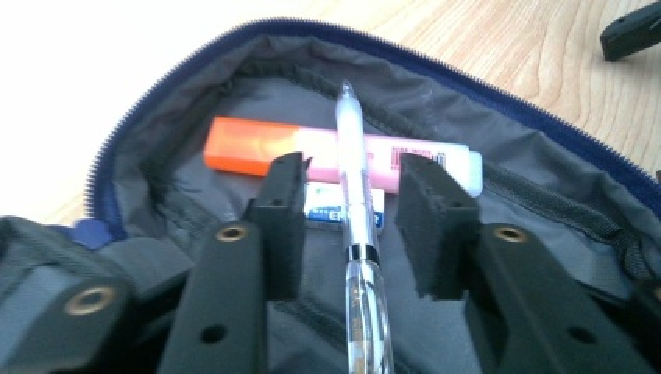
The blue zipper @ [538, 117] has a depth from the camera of 14.8 centimetres.
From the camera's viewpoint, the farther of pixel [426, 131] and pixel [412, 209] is pixel [426, 131].
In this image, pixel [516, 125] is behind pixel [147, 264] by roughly 3.4 centimetres.
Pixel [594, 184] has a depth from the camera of 13.6 centimetres.
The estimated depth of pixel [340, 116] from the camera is 14.6 centimetres.
